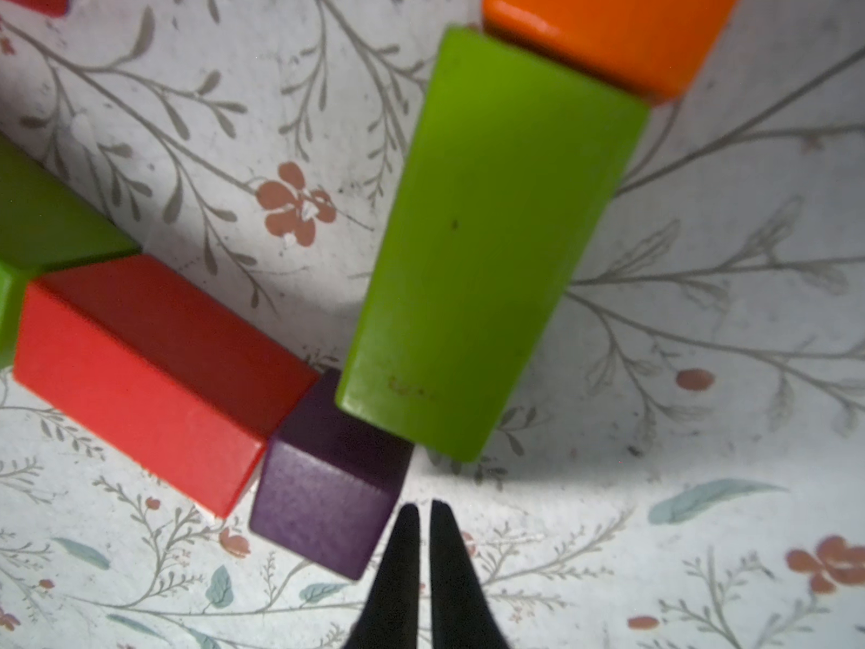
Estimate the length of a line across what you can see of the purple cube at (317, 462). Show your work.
Physical size ≈ 2.9 cm
Edges: (269, 439), (396, 501)
Size in pixels = √((396 - 269)² + (501 - 439)²) = 141 px
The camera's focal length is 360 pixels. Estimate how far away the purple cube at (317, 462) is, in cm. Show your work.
Depth = focal length · physical size / size in pixels = 360 · 2.9 / 141 = 7.4 cm
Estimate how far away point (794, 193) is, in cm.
7.2
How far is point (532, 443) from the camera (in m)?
0.099
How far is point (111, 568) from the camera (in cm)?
14.8
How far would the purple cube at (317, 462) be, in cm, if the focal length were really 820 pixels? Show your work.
Depth = focal length · physical size / size in pixels = 820 · 2.9 / 141 = 16.9 cm
